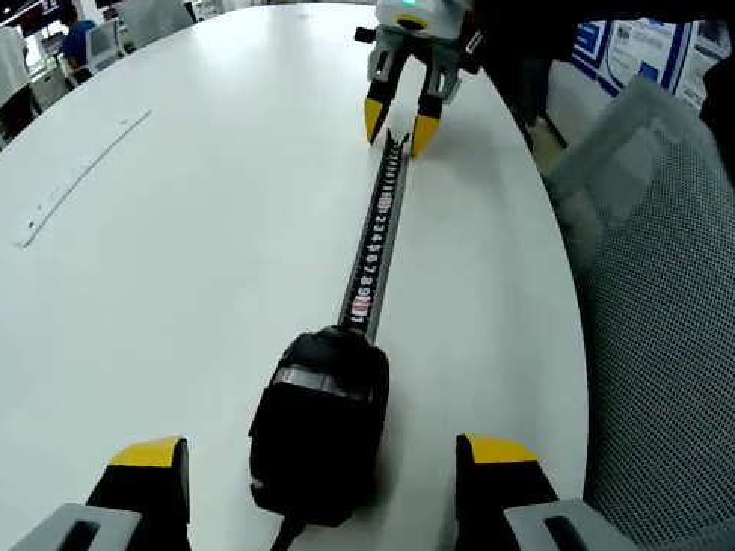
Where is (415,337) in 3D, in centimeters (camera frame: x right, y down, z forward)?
(3.2, 4.0, 20.6)

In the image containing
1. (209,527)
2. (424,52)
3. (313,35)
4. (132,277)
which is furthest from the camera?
(313,35)

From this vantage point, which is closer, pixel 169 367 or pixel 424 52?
pixel 169 367

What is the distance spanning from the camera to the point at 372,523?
13.9 centimetres

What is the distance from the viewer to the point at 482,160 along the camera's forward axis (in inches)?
12.83

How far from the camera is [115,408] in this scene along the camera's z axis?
0.15 metres

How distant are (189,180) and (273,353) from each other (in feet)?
0.69

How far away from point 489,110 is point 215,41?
2.507 feet

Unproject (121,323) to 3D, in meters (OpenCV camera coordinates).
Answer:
(-0.186, 0.036, 0.190)

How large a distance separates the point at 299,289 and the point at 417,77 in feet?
1.44

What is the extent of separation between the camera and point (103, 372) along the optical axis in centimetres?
16.6

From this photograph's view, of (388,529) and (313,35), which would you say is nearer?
(388,529)

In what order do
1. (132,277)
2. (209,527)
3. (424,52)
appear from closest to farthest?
(209,527) → (132,277) → (424,52)

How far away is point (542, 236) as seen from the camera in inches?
10.58

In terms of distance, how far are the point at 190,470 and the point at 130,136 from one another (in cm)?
44.9

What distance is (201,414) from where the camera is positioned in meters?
0.16

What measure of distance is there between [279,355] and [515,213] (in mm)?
243

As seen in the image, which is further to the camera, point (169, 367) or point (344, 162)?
point (344, 162)

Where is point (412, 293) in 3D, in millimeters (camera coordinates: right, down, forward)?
(32, 13, 224)

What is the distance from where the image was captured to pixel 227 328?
0.20m

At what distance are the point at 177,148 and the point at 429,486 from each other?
41.5 centimetres

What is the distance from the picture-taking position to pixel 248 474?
148 millimetres

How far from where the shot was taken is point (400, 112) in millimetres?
375
